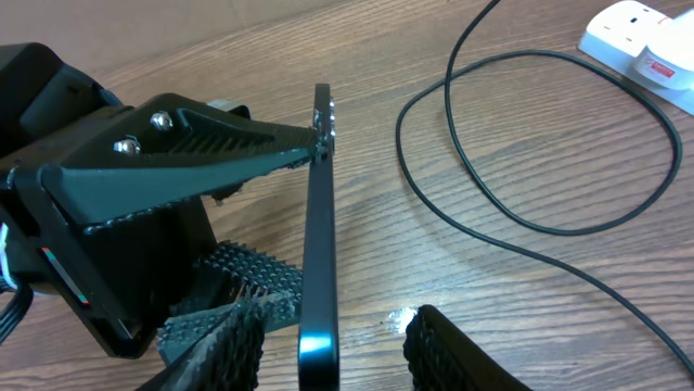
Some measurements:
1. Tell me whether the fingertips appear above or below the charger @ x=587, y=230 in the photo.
Below.
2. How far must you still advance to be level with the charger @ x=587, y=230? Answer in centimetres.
18.0cm.
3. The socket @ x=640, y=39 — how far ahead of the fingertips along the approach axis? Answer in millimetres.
278mm.
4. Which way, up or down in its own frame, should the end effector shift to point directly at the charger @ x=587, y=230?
Down.
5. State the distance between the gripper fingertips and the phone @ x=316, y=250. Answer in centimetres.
2.4cm.
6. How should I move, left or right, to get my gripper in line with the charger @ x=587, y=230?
Right.
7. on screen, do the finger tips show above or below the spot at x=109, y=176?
Below.
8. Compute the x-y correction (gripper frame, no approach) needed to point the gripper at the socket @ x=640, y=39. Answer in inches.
10.6in right, 2.6in up.
